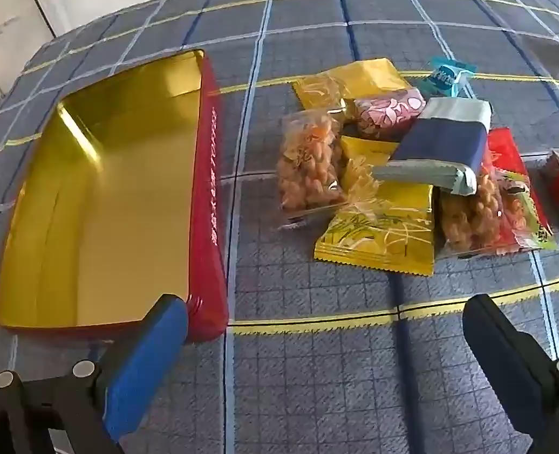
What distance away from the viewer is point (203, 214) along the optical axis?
0.616 feet

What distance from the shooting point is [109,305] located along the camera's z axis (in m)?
0.214

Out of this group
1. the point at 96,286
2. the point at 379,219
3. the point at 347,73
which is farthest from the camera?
the point at 347,73

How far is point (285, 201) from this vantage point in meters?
0.210

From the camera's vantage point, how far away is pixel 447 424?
5.47 inches

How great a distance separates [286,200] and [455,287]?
0.118 m

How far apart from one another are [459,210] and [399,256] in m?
0.046

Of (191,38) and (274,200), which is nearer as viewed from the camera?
(274,200)

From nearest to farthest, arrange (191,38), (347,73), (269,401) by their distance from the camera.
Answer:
(269,401), (347,73), (191,38)

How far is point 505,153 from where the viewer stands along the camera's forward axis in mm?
199

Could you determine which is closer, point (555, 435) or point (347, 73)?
point (555, 435)

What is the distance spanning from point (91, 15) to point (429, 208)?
4.072ft

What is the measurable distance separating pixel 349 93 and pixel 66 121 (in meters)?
0.289

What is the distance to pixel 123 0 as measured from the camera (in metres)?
0.839

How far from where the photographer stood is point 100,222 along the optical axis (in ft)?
0.819

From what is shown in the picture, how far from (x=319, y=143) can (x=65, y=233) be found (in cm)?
23.0

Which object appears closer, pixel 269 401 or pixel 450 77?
pixel 269 401

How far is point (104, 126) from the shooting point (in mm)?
308

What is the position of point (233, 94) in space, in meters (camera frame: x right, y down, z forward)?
(-0.046, -0.124, 0.295)

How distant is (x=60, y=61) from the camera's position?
447 millimetres

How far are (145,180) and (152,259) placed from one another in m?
0.074

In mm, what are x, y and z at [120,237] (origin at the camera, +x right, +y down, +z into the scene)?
(-124, 10, 239)

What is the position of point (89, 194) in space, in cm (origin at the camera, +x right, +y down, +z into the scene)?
(-17.4, -2.6, 26.7)
